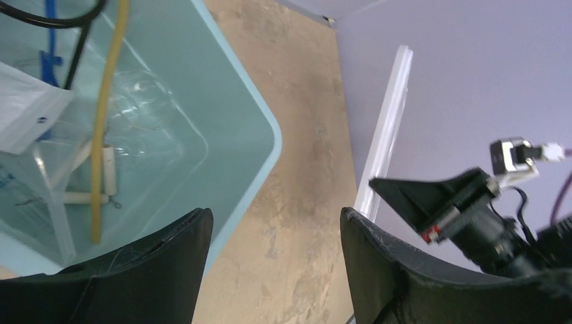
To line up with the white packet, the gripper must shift left.
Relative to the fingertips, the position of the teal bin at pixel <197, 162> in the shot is higher.
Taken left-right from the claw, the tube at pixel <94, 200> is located 18 cm left.
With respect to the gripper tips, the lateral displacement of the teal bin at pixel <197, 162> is 11 cm left.
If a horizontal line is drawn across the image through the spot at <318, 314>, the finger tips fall above it.
